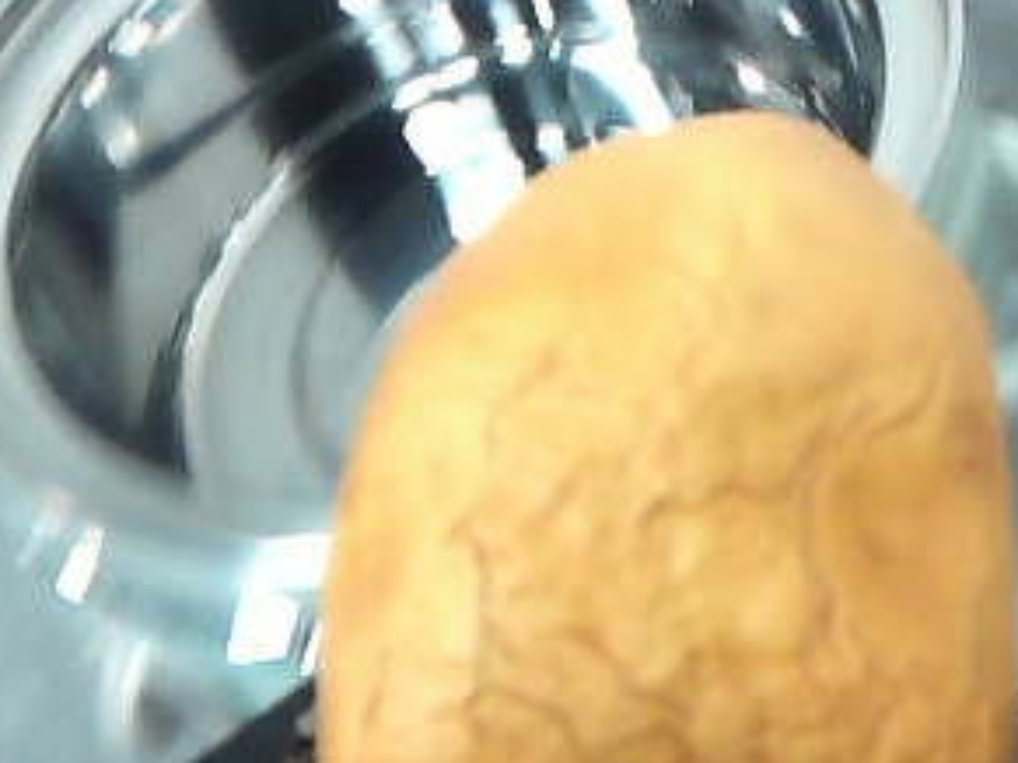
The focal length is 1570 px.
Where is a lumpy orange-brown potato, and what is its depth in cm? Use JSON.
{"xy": [673, 624], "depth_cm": 9.3}
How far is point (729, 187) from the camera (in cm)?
10.8
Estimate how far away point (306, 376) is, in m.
0.43
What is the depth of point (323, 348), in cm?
43.9
